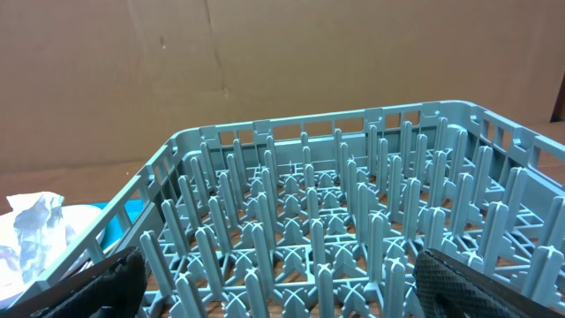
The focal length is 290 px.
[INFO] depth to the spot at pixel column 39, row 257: 33.1 cm
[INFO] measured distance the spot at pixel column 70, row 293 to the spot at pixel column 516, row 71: 74.0 cm
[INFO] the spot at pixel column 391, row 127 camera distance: 49.3 cm
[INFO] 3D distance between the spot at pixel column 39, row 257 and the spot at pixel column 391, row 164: 43.4 cm
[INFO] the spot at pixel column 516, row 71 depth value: 55.9 cm
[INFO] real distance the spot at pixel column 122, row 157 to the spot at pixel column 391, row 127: 58.9 cm
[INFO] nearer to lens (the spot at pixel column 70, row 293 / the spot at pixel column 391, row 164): The spot at pixel column 70, row 293
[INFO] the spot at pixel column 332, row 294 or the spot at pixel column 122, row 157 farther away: The spot at pixel column 122, row 157
